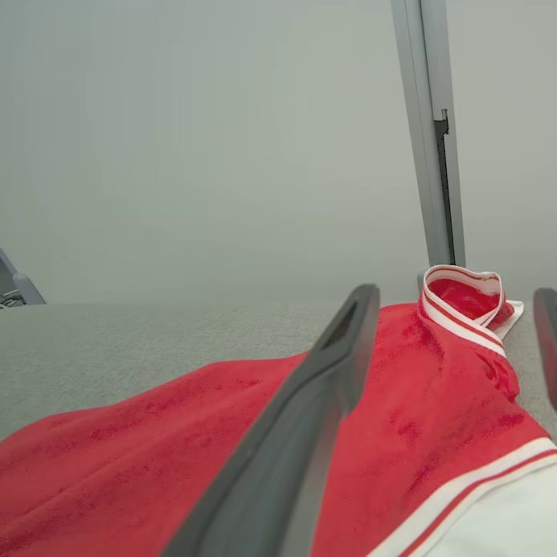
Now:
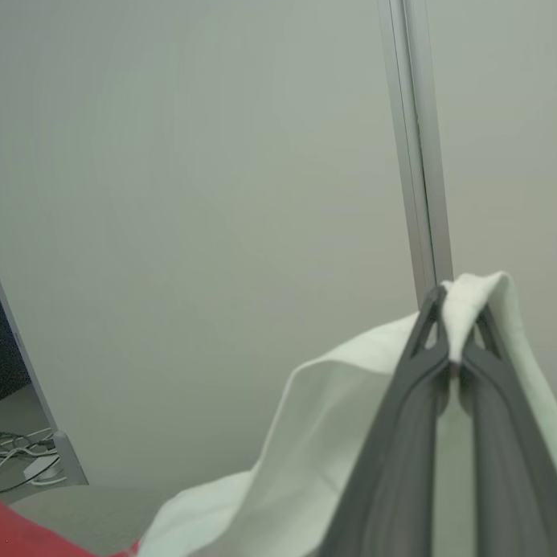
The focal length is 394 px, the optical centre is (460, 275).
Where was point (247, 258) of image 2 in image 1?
[190, 29]
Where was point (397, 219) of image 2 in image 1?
out of view
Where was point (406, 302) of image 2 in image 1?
[394, 89]
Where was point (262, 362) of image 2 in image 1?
[225, 173]
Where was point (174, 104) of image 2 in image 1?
out of view
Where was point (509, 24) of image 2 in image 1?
out of view
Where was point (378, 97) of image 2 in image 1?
out of view
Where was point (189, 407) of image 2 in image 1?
[150, 231]
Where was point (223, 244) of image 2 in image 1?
[159, 11]
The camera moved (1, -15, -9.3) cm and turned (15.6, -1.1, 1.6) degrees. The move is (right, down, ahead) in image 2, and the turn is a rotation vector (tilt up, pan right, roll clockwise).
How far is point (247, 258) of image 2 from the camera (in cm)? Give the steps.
Same point in image 1: (190, 29)
Lens distortion: too large to triangulate
Estimated depth: about 72.5 cm
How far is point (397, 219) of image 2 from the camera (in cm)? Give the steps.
Same point in image 1: out of view, so can't triangulate
Estimated depth: about 66.5 cm
